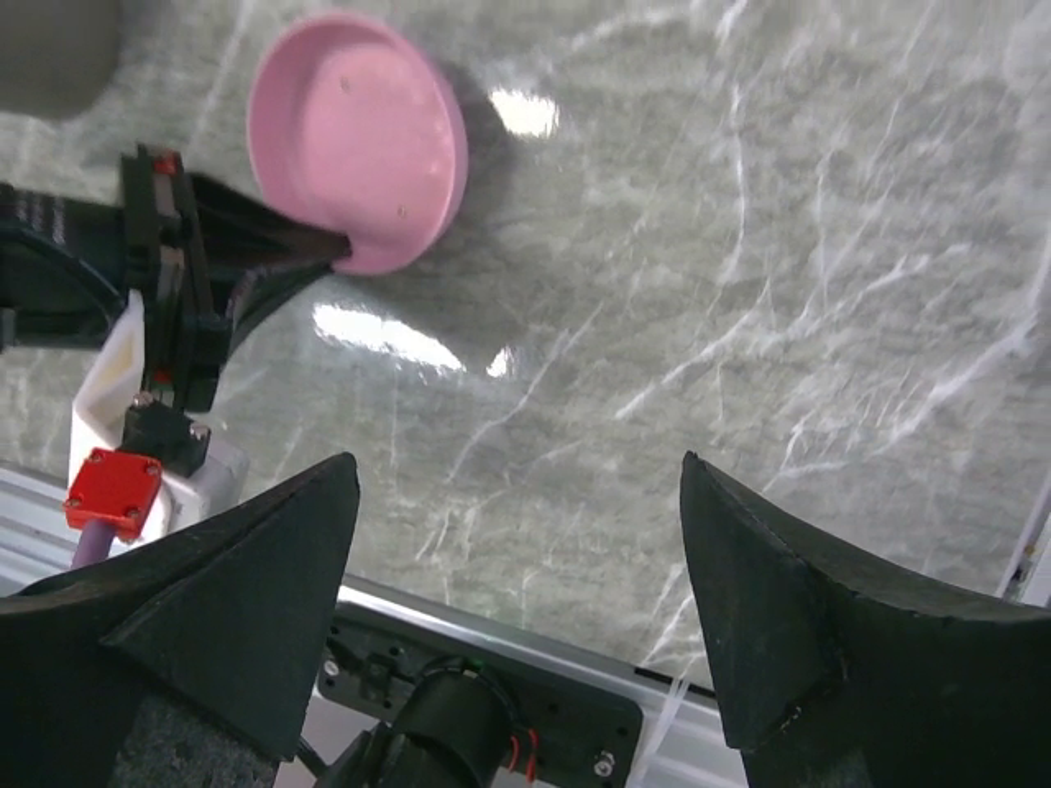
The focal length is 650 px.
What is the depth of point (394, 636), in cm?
38.6
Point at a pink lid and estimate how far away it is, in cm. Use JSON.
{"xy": [355, 122], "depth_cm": 31.0}
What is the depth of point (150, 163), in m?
0.246
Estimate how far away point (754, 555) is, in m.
0.095
